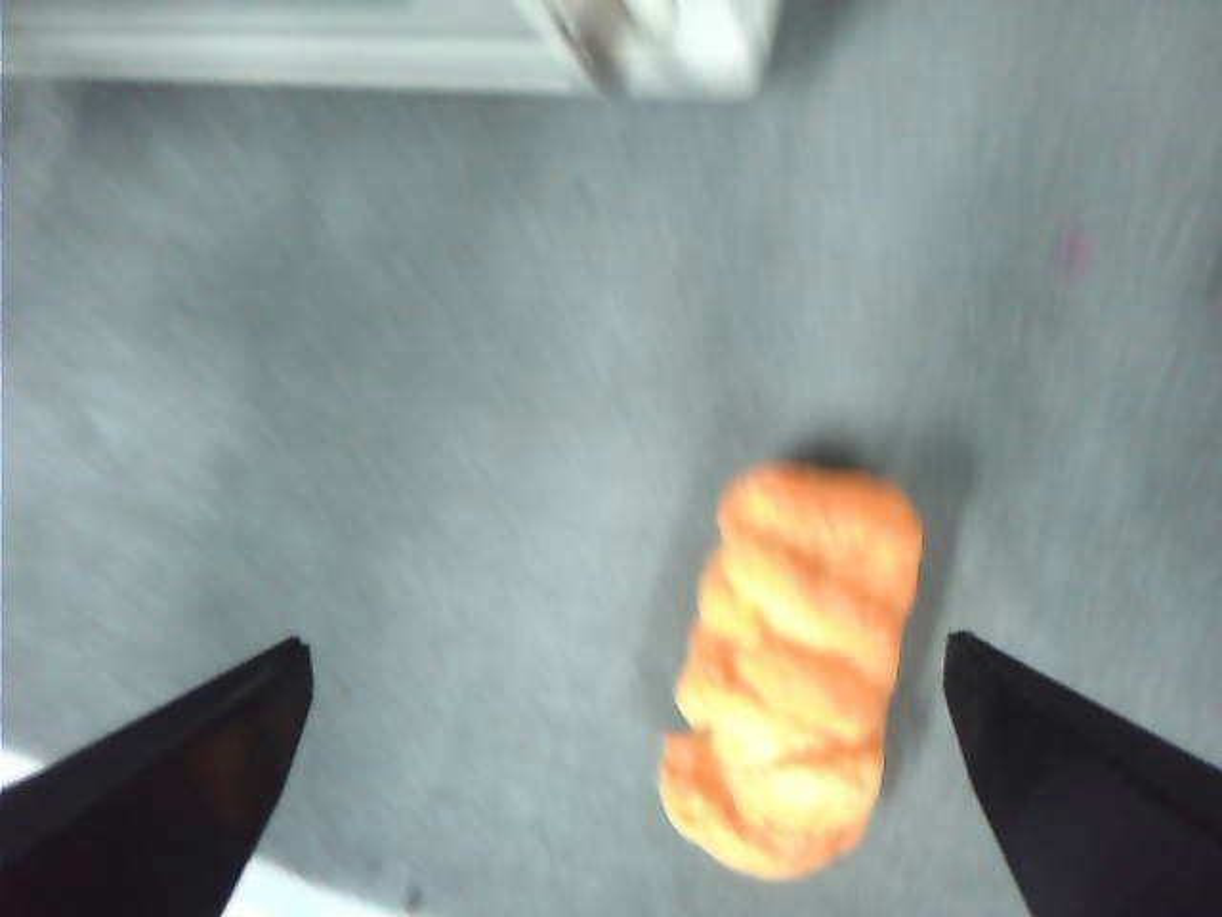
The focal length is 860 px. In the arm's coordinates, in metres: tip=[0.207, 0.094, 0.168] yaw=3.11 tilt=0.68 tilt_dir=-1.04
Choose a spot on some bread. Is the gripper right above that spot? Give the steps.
Bread: at (793, 669)
Going straight down, the gripper lands at: (797, 646)
Offset right in the image ≈ -0.001 m
Offset up in the image ≈ -0.006 m
Image right, in the arm's axes = (cos(yaw), sin(yaw)) = (cos(3.11), sin(3.11)) = (-1.000, 0.032)
Image up, in the arm's axes = (-sin(yaw), cos(yaw)) = (-0.032, -1.000)
Move = offset right · image right + offset up · image up = -0.001 · (-1.000, 0.032) + (-0.006) · (-0.032, -1.000) = (0.001, 0.006) m
New position = tip + move = (0.207, 0.094) + (0.001, 0.006) = (0.208, 0.100) m
Length of the move = √(0.001² + 0.006²) = 0.006 m
Lined up (within 0.02 m)? 0.006 < 0.02, so yes
